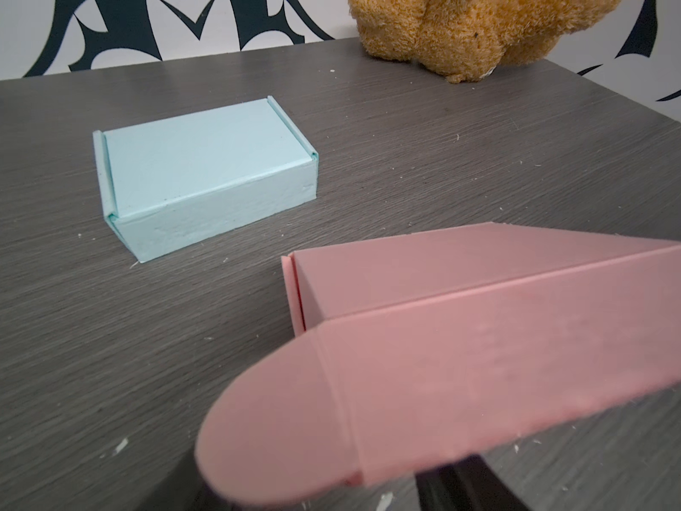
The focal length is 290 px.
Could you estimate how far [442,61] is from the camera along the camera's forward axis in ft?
1.33

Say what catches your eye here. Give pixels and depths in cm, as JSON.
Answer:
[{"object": "folded light-blue box", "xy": [204, 177], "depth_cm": 20.3}]

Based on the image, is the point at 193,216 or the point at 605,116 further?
the point at 605,116

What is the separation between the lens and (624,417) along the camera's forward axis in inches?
7.10

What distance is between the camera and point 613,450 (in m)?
0.17

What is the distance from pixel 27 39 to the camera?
0.34m

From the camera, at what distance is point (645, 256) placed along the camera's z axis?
0.10 metres

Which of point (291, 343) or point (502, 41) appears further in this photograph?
point (502, 41)

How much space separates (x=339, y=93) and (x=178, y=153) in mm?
242

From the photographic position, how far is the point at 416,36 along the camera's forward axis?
396mm

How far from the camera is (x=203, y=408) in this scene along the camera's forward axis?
159 millimetres

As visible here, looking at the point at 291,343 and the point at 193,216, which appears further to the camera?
the point at 193,216

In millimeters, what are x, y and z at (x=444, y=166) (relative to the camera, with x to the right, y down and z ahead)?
(109, -89, 306)

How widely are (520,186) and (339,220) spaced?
0.19 meters

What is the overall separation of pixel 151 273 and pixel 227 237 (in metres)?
0.06

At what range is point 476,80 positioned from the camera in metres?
0.42

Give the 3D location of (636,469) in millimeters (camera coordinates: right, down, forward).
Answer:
(159, 107, 166)

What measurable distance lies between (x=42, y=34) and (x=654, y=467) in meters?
0.69
